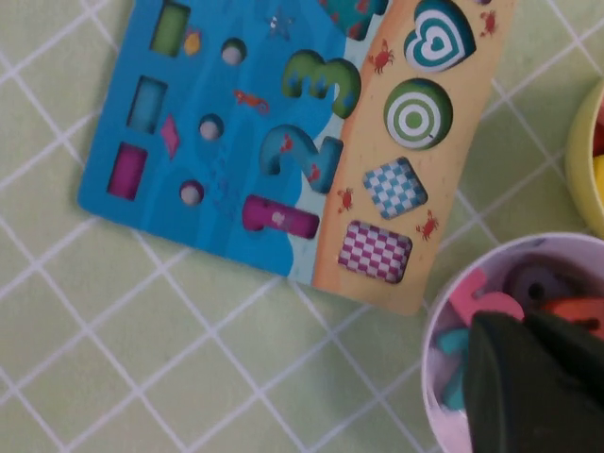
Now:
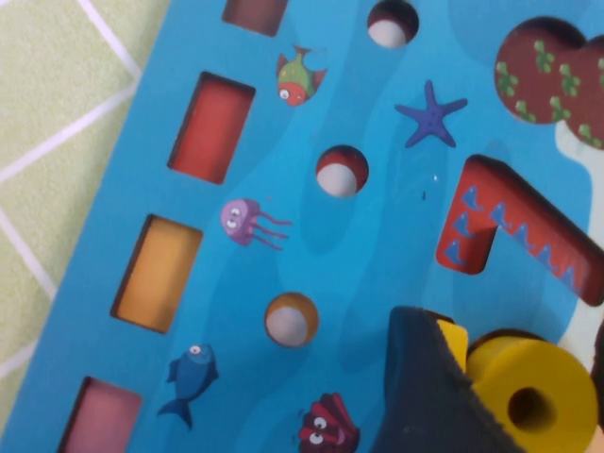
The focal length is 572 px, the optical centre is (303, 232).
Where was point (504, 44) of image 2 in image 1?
out of view
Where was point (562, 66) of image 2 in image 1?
out of view
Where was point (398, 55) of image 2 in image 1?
out of view
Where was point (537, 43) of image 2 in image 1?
out of view
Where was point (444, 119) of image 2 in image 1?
out of view
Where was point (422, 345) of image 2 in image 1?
on the gripper
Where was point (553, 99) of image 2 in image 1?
out of view
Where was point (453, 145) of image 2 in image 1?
out of view
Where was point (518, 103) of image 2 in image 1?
out of view
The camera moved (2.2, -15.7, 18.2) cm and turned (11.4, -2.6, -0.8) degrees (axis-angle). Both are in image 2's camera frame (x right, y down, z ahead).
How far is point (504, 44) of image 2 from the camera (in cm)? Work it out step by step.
Same point in image 1: out of view, so can't triangulate
Estimated depth ≈ 14.2 cm
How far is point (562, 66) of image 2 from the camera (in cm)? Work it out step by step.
Same point in image 1: out of view, so can't triangulate
Estimated depth ≈ 14.1 cm
